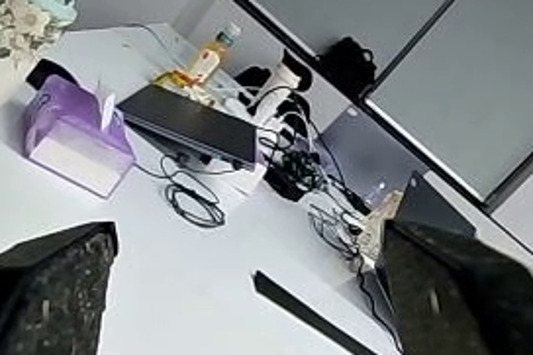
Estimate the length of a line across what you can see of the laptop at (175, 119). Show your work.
True size ≈ 22.9 cm
Edge pixels: (126, 100), (255, 152)
Apparent size = sqrt((255 - 126)^2 + (152 - 100)^2) = 139 px
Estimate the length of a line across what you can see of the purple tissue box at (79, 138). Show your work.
True size ≈ 9.0 cm
Edge pixels: (60, 176), (98, 103)
Apparent size = sqrt((98 - 60)^2 + (176 - 103)^2) = 82 px
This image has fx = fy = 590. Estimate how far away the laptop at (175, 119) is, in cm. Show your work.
Distance from the camera = focal length * true size / apparent size = 590 * 22.9 / 139 = 97.2 cm
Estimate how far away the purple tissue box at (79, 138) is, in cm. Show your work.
Distance from the camera = focal length * true size / apparent size = 590 * 9.0 / 82 = 64.8 cm
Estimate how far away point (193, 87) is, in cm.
124.0
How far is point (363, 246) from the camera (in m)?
1.302
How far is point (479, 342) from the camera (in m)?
0.064
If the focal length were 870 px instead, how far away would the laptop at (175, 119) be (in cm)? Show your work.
Distance from the camera = focal length * true size / apparent size = 870 * 22.9 / 139 = 143.3 cm
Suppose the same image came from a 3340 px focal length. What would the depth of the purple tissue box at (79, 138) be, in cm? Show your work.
Distance from the camera = focal length * true size / apparent size = 3340 * 9.0 / 82 = 366.6 cm
